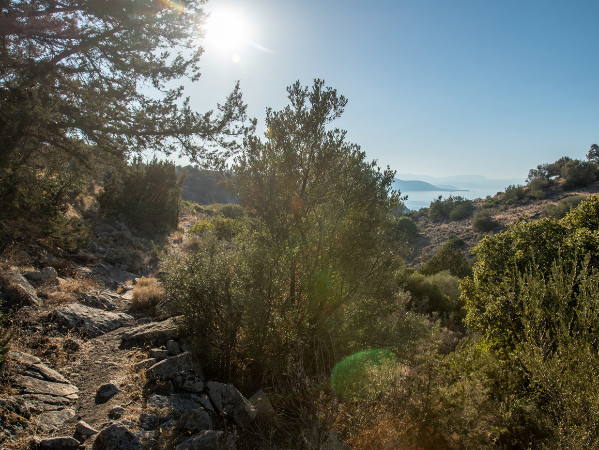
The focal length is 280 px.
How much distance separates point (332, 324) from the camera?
475 centimetres

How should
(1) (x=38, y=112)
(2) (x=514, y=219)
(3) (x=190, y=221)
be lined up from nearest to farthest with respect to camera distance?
1. (1) (x=38, y=112)
2. (3) (x=190, y=221)
3. (2) (x=514, y=219)

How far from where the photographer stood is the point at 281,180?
491 centimetres

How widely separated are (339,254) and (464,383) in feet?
11.6

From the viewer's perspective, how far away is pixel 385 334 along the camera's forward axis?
188 inches

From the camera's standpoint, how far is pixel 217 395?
384 centimetres

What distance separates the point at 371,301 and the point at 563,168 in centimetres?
4137

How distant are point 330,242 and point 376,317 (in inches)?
61.1

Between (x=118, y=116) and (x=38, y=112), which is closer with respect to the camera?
(x=38, y=112)

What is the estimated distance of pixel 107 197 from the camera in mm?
15533

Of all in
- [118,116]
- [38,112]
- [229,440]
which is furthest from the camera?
[118,116]

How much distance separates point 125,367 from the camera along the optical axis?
14.4ft

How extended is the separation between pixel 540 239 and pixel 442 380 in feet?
13.7

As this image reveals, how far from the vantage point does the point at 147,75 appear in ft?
25.1

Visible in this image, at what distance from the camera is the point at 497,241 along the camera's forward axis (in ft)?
24.3

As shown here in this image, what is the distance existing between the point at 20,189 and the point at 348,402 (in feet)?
27.6

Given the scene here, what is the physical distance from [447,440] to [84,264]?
10280 mm

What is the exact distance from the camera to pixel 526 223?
23.7 feet

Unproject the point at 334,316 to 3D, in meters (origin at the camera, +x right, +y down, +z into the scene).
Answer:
(0.63, 1.62, 4.98)

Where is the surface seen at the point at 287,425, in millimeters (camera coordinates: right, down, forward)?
(-154, 2725, 3860)

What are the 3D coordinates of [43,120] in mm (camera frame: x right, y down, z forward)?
(-5322, -2167, 6171)

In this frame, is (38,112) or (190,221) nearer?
(38,112)

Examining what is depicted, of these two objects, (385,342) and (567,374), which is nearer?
(567,374)
